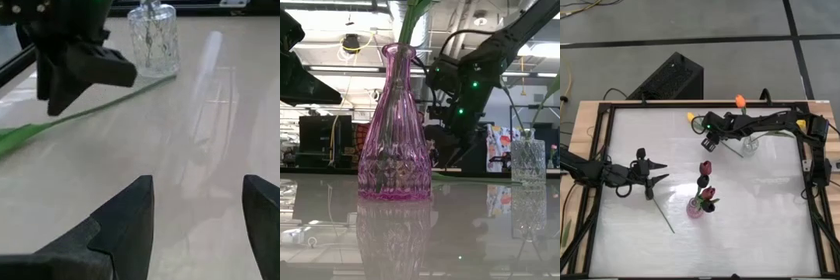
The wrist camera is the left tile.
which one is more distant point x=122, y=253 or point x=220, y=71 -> Point x=220, y=71.
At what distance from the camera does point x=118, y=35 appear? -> ~0.614 meters.
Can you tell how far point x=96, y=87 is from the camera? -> ~0.456 meters.
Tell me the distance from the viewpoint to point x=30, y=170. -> ~0.336 meters.
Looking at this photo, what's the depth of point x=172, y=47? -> ~0.431 meters.
